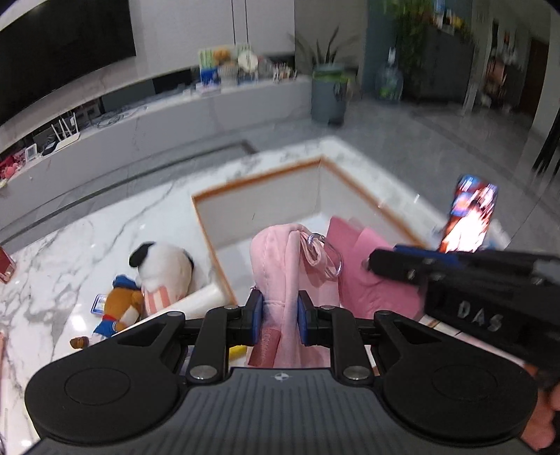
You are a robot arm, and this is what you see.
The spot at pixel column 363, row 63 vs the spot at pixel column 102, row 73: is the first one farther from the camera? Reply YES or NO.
YES.

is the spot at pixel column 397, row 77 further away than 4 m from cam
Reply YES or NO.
NO.

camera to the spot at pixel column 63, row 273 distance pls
0.39 m.

